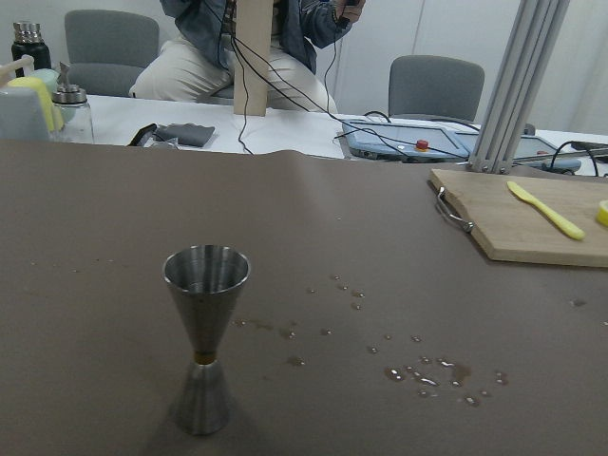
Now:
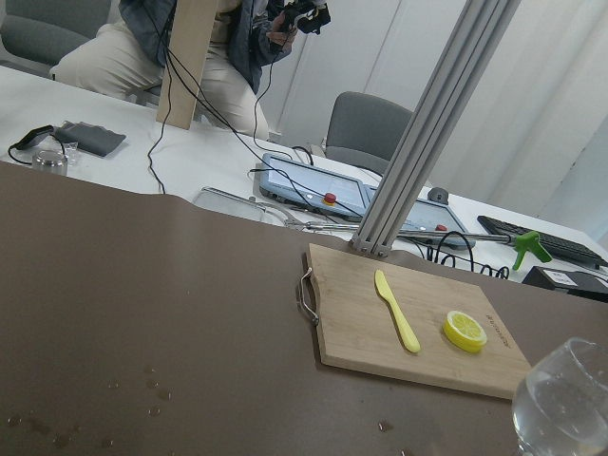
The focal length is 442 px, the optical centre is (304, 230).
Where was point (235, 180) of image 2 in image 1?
[324, 148]
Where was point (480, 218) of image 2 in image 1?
[572, 143]
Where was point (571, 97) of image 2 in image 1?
out of view
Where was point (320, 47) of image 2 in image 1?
[361, 24]
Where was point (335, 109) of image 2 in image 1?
[392, 75]
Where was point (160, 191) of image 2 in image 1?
hidden
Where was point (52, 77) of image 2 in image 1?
[133, 95]
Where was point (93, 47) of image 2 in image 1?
[161, 61]
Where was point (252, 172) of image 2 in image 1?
[336, 139]
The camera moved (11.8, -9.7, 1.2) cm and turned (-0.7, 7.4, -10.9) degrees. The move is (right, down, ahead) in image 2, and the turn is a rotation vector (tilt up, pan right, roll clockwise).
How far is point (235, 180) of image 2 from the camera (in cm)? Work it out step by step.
In image 1: (324, 148)
Lens distortion: small
With the camera's turn undone = (324, 148) rotated by (0.7, -7.4, 10.9) degrees = (283, 142)
Shift in x = 283 - 235 = 48 px
Pixels from centre = 283 - 304 = -21 px
Depth = (focal length × move right - pixels from centre × move ahead) / shift = (442 × 11.8 - (-21) × 1.2) / 48 = (5215.6 - (-25.2)) / 48 = 5240.8 / 48 = 109.2 cm
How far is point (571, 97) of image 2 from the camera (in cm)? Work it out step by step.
In image 1: out of view, so can't triangulate
Estimated depth ≈ 248.2 cm
